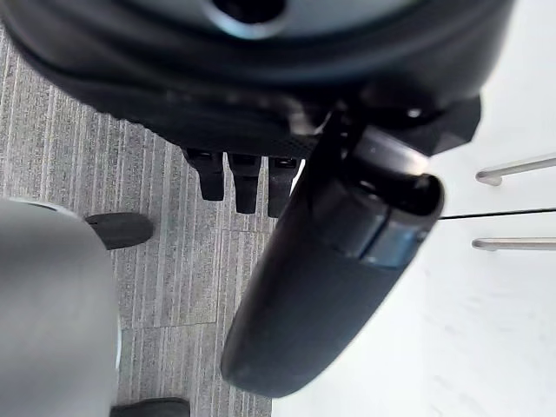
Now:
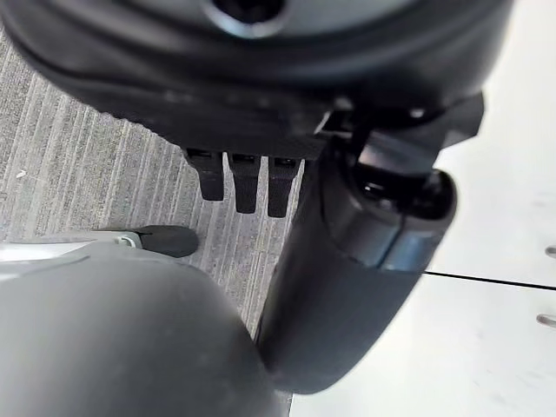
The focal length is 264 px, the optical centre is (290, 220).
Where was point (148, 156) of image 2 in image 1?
[81, 140]
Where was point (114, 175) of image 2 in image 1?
[45, 165]
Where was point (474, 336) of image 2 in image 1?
[422, 272]
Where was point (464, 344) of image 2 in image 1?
[414, 282]
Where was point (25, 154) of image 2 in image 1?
out of view
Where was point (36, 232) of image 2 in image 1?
out of view
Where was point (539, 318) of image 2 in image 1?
[475, 242]
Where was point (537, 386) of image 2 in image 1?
[479, 307]
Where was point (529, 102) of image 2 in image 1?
hidden
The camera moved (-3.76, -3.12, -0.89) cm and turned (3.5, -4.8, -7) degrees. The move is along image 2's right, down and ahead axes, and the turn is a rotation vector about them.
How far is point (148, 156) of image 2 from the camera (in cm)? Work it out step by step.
Same point in image 1: (81, 140)
Lens distortion: small
Without the rotation = (81, 140) rotated by (-3.5, 4.8, 7) degrees = (127, 140)
Shift in x = 127 − 148 = -21 px
Pixels from centre = 127 − 290 = -163 px
Depth = (focal length × move right − pixels from centre × move ahead) / shift = (264 × (-3.76) − (-163) × (-0.89)) / (-21) = (-992.64 − 145.07) / (-21) = -1137.71 / (-21) = 54.2 cm
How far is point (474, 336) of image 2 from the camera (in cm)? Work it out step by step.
Same point in image 1: (422, 272)
Lens distortion: small
Without the rotation = (422, 272) rotated by (-3.5, 4.8, 7) degrees = (444, 310)
Shift in x = 444 − 474 = -30 px
Pixels from centre = 444 − 290 = 154 px
Depth = (focal length × move right − pixels from centre × move ahead) / shift = (264 × (-3.76) − 154 × (-0.89)) / (-30) = (-992.64 − (-137.06)) / (-30) = -855.58 / (-30) = 28.5 cm
